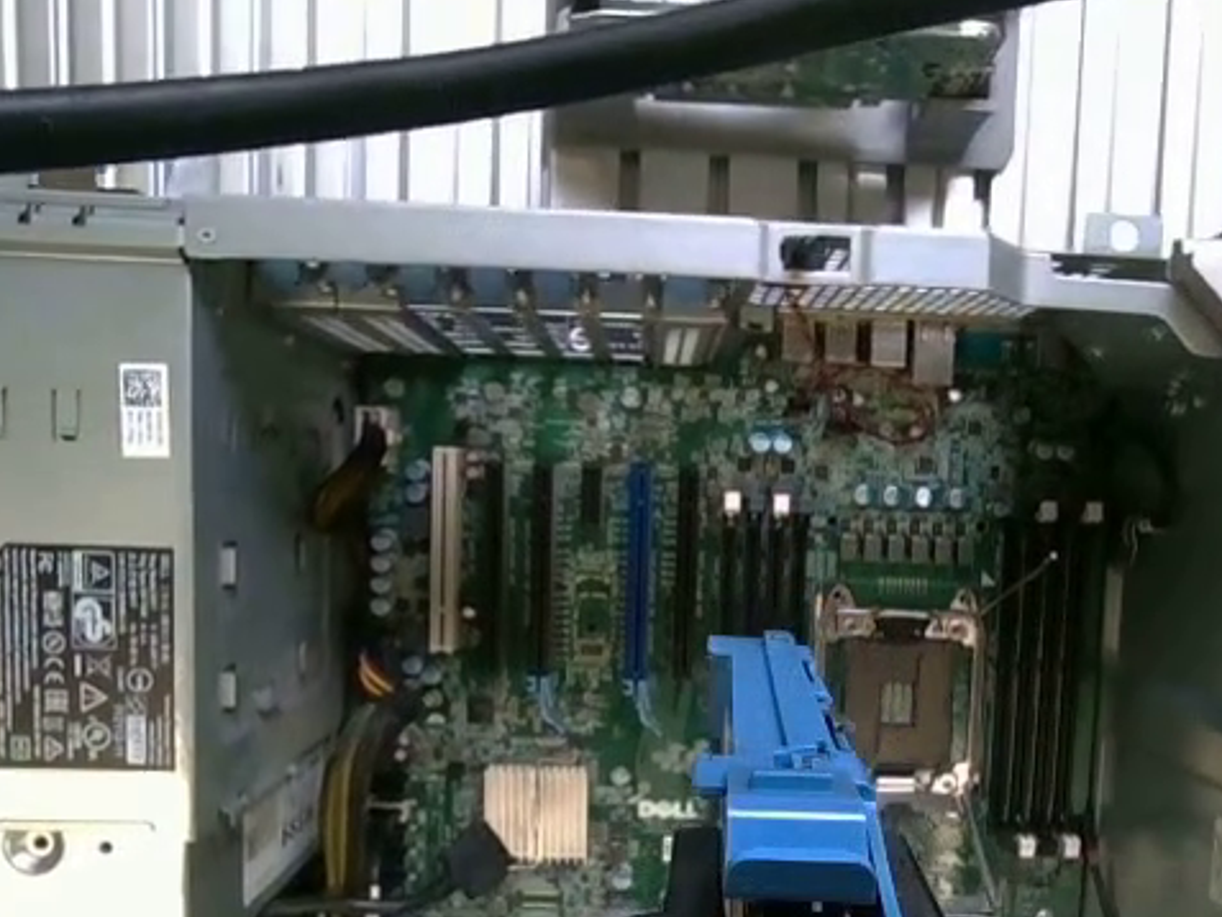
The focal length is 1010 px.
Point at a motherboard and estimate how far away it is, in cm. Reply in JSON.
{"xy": [862, 490], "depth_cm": 43.3}
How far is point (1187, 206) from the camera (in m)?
0.460
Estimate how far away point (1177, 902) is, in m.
0.384
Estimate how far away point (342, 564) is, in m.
0.415
